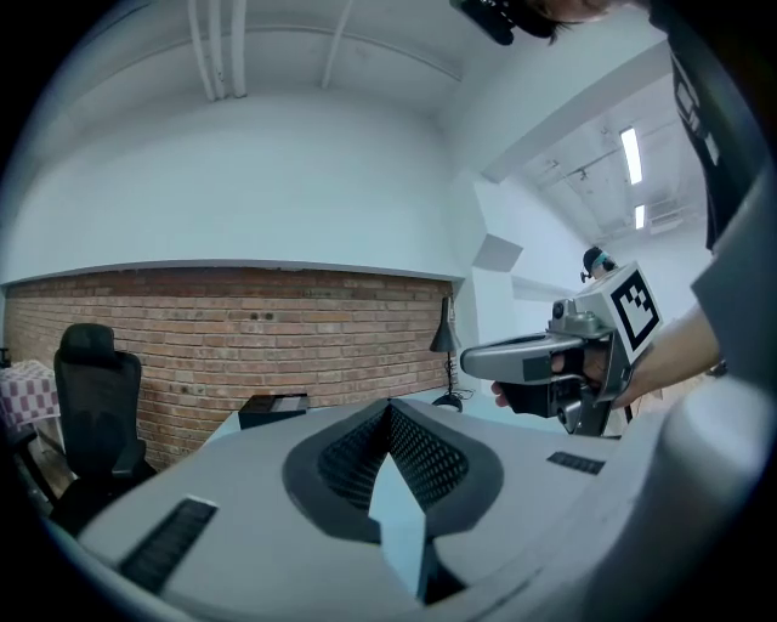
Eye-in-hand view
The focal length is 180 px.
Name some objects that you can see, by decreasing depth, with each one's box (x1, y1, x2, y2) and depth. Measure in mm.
1. black desk lamp: [430, 296, 463, 412], 740 mm
2. black box: [238, 394, 308, 430], 523 mm

